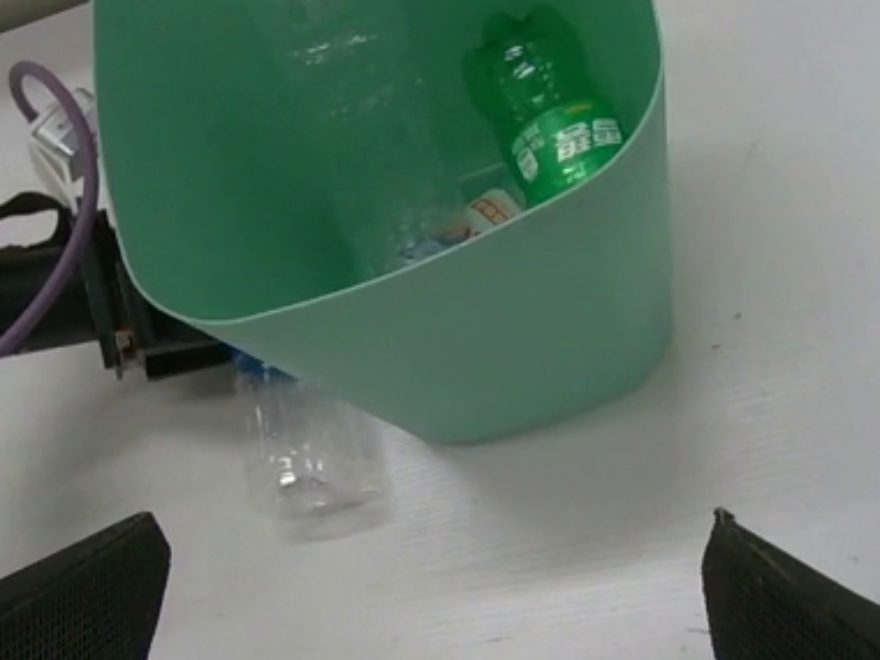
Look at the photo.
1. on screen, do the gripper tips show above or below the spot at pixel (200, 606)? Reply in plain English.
The gripper tips appear above the spot at pixel (200, 606) in the image.
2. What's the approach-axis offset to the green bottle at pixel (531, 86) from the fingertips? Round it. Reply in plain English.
About 33 cm.
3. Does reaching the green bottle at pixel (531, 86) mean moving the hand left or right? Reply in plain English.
The answer is right.
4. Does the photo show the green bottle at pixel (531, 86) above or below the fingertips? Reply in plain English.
In the photo, the green bottle at pixel (531, 86) is above the fingertips.
